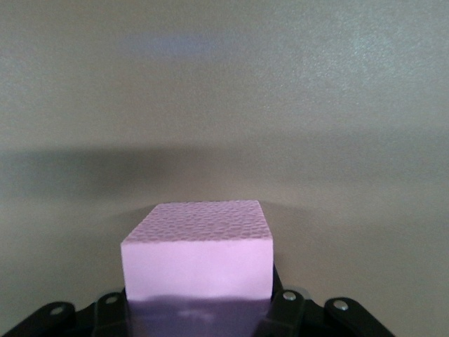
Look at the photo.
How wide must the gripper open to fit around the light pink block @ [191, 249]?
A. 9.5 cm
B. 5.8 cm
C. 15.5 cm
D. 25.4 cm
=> B.
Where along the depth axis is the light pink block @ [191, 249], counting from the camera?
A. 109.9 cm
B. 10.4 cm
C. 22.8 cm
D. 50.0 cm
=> B.
